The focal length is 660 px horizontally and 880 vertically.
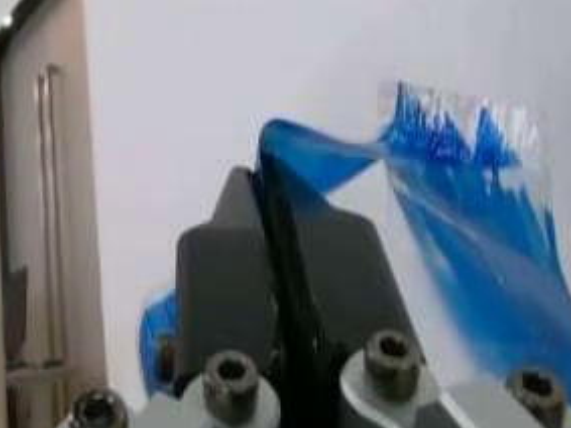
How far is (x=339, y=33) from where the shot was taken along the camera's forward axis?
69.8 cm

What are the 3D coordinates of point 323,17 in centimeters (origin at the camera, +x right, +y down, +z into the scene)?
(3.9, -15.8, 71.3)

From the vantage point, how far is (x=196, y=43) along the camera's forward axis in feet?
2.846

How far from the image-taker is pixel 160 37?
3.037 feet

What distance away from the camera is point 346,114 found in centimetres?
69.0

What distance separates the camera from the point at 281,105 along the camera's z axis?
0.754 metres

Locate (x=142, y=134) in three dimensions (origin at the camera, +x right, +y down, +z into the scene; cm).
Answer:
(-21.5, -8.9, 95.6)

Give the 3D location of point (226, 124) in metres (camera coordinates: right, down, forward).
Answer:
(-0.076, -0.084, 0.821)

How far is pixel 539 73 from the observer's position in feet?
1.818

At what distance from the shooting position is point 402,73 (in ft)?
2.100

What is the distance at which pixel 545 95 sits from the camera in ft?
1.802

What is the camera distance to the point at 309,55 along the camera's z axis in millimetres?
727
